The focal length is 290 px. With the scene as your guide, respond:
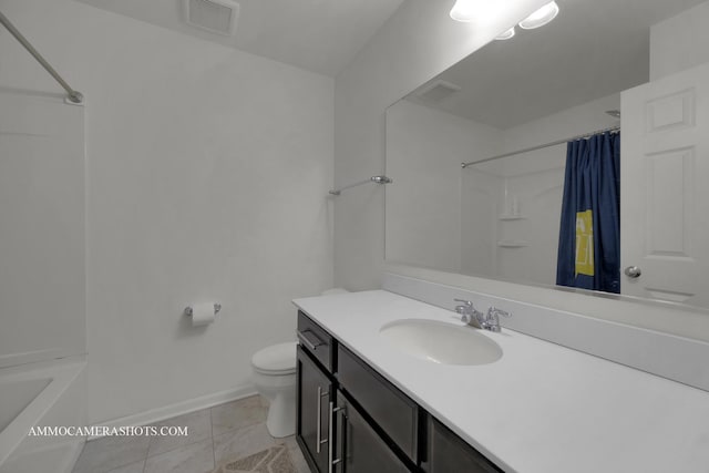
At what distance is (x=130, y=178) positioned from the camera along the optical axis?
5.55 feet

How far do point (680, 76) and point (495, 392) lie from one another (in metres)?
0.86

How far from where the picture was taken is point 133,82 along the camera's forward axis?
5.55 feet

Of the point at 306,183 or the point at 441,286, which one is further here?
the point at 306,183

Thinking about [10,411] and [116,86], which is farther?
[116,86]

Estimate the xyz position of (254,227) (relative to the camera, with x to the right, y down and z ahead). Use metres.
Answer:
(-0.71, -0.06, 2.05)

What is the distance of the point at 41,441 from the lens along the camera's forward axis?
113cm

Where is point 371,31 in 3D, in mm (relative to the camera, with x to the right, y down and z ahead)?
(109, -1299, 1826)

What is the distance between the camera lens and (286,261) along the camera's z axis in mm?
2168

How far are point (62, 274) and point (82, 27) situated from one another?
4.42 feet

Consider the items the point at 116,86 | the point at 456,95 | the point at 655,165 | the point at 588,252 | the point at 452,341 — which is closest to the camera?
the point at 655,165

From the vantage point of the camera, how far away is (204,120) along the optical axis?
1882 millimetres

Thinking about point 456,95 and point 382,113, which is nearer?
point 456,95

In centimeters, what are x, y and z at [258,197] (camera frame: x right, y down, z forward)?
(-68, -28, 206)

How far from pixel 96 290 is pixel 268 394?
113 cm

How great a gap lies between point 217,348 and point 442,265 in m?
1.58

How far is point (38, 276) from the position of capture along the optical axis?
1484 mm

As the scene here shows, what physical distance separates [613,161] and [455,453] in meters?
0.85

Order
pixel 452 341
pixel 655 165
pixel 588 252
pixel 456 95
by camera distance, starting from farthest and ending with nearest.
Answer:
pixel 456 95 → pixel 452 341 → pixel 588 252 → pixel 655 165

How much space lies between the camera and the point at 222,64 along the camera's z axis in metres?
1.93

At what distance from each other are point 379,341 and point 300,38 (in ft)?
6.35

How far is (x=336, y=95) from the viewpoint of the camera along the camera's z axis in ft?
7.62

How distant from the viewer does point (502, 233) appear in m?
1.12
